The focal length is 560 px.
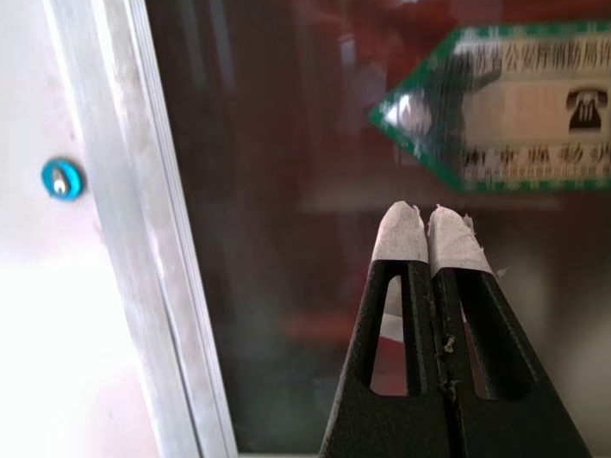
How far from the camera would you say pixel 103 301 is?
742 mm

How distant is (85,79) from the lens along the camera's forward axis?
0.409m

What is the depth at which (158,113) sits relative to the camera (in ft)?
1.335

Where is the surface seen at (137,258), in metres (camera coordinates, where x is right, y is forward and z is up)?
(-0.129, 0.454, -0.023)

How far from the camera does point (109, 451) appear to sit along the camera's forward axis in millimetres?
841

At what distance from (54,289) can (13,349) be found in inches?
4.88

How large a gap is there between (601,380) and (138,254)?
37.8cm

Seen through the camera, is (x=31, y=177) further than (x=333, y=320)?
Yes

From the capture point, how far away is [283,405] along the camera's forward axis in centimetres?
48.6

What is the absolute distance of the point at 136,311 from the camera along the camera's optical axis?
0.469 metres

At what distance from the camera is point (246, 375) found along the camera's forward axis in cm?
48.2

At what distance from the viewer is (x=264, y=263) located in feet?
1.456

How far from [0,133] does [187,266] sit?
38.0 centimetres

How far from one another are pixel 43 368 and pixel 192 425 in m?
0.391

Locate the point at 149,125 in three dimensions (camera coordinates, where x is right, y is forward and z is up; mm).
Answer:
(-108, 411, 72)

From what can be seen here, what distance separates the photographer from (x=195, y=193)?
0.432 meters

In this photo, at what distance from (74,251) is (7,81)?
20.7 centimetres

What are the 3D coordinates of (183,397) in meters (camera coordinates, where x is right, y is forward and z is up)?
(-0.105, 0.499, -0.147)

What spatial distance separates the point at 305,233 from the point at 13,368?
1.938ft
